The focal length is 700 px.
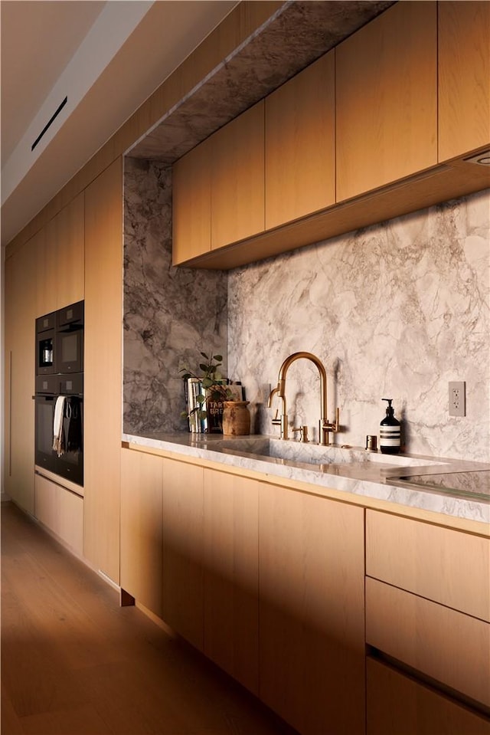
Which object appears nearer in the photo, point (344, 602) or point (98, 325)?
point (344, 602)

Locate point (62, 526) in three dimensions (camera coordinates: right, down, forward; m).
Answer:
(-1.23, 1.06, 4.67)

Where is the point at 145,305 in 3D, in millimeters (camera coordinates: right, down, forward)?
(-511, -319, 3582)

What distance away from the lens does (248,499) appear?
2.29 metres

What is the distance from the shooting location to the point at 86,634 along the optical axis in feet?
10.1

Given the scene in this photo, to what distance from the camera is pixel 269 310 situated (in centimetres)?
339

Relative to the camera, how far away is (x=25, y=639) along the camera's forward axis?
3016 mm

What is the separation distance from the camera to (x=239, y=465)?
92.4 inches

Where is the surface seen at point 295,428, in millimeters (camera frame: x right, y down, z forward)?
(225, 270, 3068)

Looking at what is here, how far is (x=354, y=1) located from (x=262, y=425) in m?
1.98

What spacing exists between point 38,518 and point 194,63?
378 cm

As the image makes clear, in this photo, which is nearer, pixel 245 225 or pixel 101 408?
pixel 245 225

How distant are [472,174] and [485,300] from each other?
0.39 metres

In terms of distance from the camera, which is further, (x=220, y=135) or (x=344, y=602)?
(x=220, y=135)

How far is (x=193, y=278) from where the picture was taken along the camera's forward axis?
3699 mm

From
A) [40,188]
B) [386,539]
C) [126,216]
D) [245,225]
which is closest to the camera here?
[386,539]

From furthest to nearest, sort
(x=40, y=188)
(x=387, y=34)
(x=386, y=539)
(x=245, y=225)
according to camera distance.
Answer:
(x=40, y=188) → (x=245, y=225) → (x=387, y=34) → (x=386, y=539)

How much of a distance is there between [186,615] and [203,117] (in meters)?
2.08

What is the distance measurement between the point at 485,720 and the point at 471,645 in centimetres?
14

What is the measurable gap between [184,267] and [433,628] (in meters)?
2.52

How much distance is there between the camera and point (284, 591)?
2.08m

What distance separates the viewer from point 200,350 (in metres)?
3.69

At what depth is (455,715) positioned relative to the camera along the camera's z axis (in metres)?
1.45
